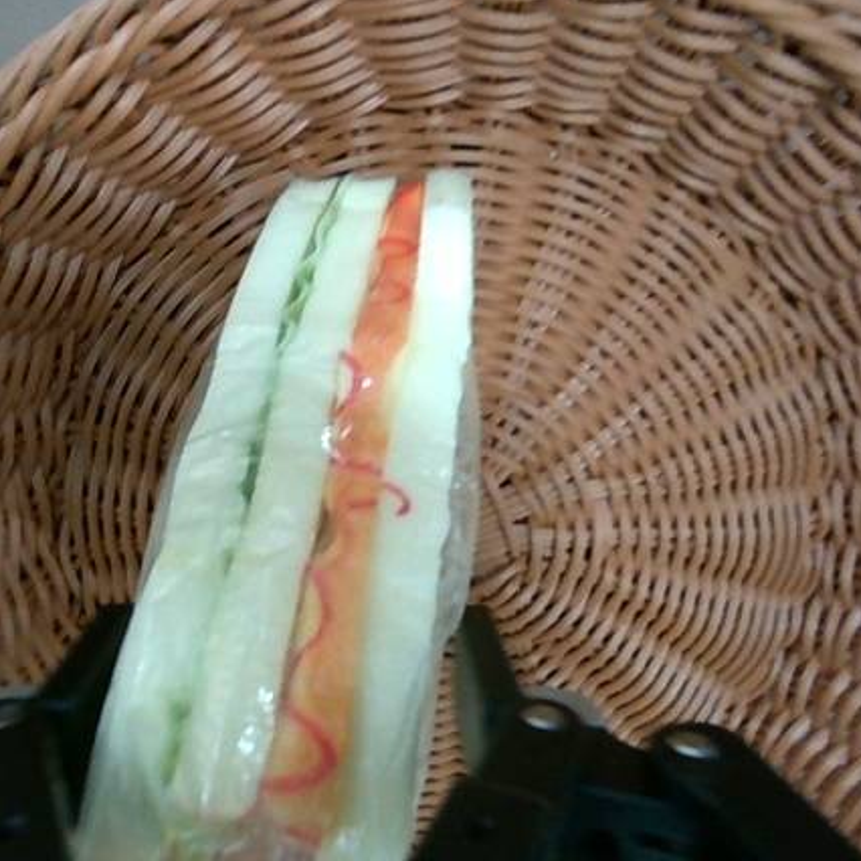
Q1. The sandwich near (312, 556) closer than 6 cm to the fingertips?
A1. Yes.

